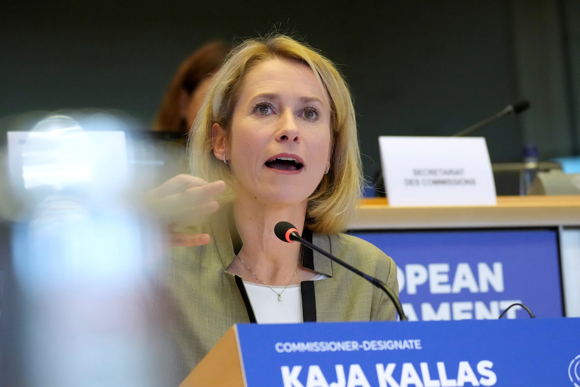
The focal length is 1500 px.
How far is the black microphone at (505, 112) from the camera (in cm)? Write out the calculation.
Opposite edges: (455, 136), (529, 101)
True span across the line of sight ≈ 32.2 cm
Apparent span = sqrt((529 - 455)^2 + (136 - 101)^2) = 82 px
Depth = focal length * true span / apparent span = 1500 * 32.2 / 82 = 589.0 cm
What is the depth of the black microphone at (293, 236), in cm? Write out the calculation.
Opposite edges: (275, 224), (403, 310)
True span across the line of sight ≈ 22.1 cm
Apparent span = sqrt((403 - 275)^2 + (310 - 224)^2) = 154 px
Depth = focal length * true span / apparent span = 1500 * 22.1 / 154 = 215.3 cm
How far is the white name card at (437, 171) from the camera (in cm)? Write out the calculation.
Opposite edges: (382, 171), (492, 171)
True span across the line of sight ≈ 34.1 cm
Apparent span = 492 - 382 = 110 px
Depth = focal length * true span / apparent span = 1500 * 34.1 / 110 = 465.0 cm
